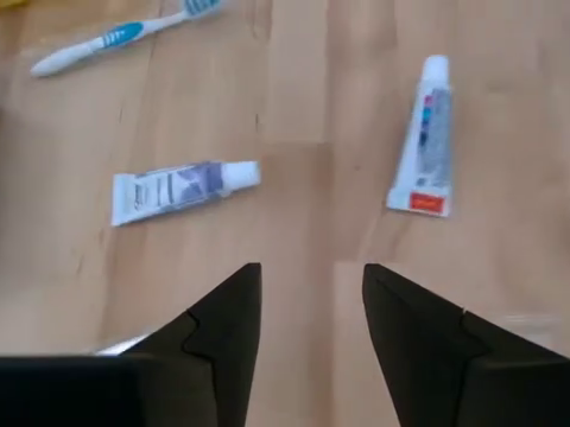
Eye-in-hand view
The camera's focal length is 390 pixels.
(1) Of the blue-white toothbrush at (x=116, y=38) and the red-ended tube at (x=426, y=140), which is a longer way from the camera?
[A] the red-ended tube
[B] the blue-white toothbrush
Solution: B
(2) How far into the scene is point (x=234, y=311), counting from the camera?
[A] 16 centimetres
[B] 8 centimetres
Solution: B
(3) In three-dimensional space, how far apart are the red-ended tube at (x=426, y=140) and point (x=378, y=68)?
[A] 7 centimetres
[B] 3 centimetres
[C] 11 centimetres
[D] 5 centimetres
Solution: A
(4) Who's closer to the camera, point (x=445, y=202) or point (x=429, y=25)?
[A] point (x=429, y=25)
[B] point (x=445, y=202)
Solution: B
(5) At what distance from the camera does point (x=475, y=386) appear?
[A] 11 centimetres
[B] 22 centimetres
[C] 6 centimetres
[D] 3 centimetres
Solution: C
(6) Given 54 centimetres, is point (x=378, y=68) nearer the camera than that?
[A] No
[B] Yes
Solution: B
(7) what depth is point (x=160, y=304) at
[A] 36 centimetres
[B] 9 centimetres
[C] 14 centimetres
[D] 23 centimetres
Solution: D
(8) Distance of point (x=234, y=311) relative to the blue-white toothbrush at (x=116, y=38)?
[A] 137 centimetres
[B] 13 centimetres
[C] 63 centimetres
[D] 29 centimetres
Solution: D
